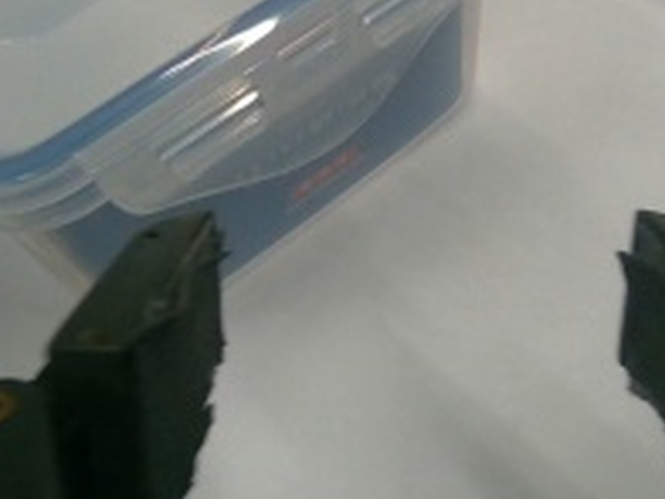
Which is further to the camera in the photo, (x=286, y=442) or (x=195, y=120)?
(x=286, y=442)

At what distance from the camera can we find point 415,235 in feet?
0.583

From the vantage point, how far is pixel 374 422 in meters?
0.157

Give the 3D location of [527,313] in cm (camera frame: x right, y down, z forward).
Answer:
(4.4, 1.4, 16.4)

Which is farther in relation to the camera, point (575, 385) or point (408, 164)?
point (408, 164)

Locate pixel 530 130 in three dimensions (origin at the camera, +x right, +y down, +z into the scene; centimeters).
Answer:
(5.1, -3.1, 18.8)

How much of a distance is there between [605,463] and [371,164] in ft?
0.288

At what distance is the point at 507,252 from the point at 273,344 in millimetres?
58

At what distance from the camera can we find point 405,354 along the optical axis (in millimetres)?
163

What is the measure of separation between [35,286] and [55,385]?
124mm

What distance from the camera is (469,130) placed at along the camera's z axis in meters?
0.191

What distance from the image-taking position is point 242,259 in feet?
0.583

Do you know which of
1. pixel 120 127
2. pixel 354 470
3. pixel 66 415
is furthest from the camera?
pixel 354 470

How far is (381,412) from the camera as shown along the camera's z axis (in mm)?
158

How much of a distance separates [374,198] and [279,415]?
5.8 centimetres

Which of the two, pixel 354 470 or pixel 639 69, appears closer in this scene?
pixel 354 470

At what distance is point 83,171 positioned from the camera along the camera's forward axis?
0.117 m

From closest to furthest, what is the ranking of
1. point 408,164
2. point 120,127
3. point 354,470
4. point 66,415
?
point 66,415
point 120,127
point 354,470
point 408,164

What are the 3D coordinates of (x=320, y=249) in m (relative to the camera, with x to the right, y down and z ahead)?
(-0.003, 0.000, 0.179)

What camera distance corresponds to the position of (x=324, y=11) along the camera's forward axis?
0.129 m

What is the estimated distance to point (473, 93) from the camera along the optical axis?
197 millimetres
